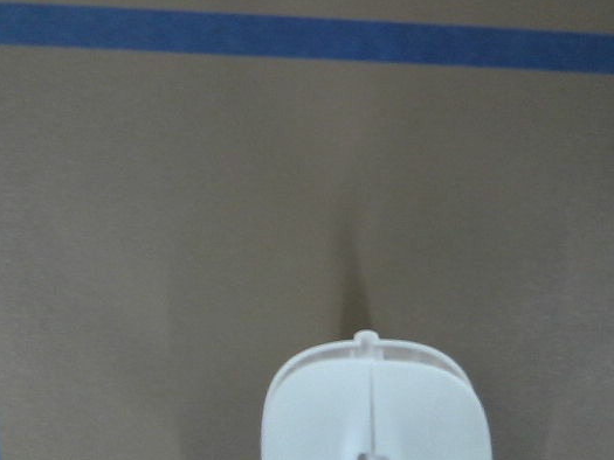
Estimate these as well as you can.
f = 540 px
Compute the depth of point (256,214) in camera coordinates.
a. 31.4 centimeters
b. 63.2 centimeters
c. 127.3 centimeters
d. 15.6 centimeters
d

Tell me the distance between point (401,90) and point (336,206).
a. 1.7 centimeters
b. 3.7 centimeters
b

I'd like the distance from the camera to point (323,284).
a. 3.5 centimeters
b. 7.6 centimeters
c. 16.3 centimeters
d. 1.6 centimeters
c

